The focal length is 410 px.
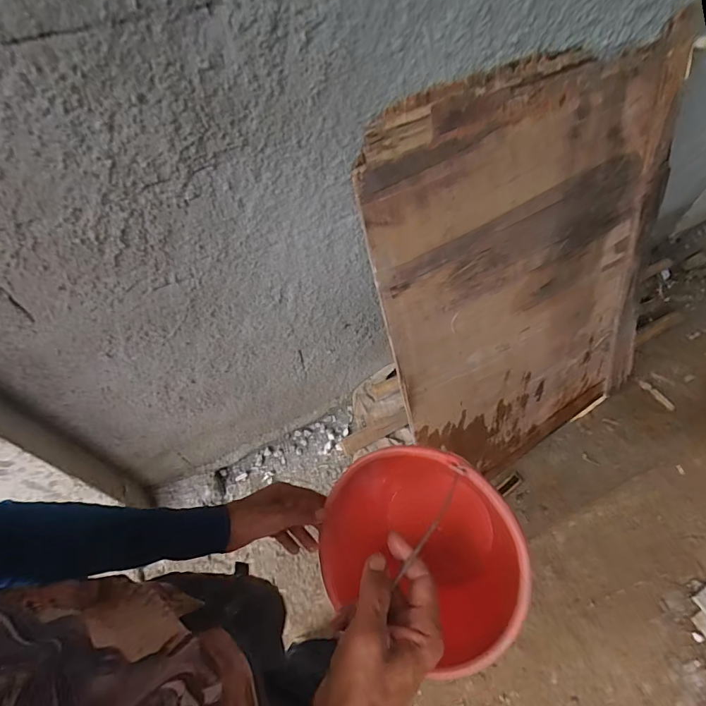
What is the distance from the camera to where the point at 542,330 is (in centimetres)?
119.5

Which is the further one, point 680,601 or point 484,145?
point 680,601

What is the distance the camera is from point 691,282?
1930 millimetres

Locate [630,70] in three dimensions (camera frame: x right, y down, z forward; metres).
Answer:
(0.644, -0.656, 0.944)

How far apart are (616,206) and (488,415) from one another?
678 millimetres

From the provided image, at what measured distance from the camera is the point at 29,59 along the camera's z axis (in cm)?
51.8

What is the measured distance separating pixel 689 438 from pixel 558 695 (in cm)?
96.6

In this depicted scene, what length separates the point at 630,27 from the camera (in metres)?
0.882

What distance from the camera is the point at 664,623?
3.832 ft

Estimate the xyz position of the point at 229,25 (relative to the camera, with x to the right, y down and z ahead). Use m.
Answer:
(-0.168, -0.446, 0.560)

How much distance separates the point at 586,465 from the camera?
1413 millimetres

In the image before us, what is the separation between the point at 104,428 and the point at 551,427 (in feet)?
4.550

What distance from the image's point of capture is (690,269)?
197.3 centimetres

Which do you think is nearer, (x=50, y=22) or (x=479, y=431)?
(x=50, y=22)

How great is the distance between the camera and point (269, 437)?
4.820 feet

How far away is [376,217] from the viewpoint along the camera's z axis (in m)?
0.804

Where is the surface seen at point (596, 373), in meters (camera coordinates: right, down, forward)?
(0.866, 0.073, 1.458)

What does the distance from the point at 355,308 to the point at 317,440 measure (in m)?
0.586

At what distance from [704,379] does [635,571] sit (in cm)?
84.1

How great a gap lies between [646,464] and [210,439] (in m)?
1.469

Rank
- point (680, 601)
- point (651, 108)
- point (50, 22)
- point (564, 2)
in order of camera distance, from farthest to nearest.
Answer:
1. point (680, 601)
2. point (651, 108)
3. point (564, 2)
4. point (50, 22)

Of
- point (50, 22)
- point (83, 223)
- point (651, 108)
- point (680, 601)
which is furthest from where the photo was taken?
point (680, 601)

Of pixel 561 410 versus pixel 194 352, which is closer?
pixel 194 352
